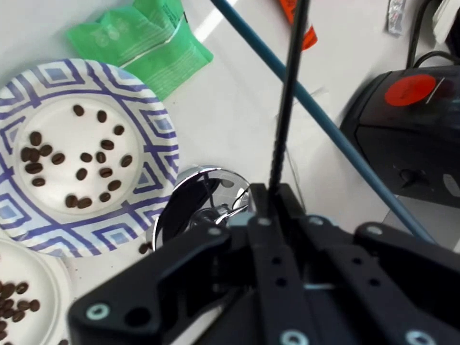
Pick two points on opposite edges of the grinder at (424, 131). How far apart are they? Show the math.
Physical size ≈ 15.9 cm
Endpoints: (424, 67), (424, 200)
Size in pixels = 200 - 67 = 133 px
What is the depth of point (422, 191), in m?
0.42
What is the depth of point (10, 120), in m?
0.24
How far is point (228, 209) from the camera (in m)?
0.37
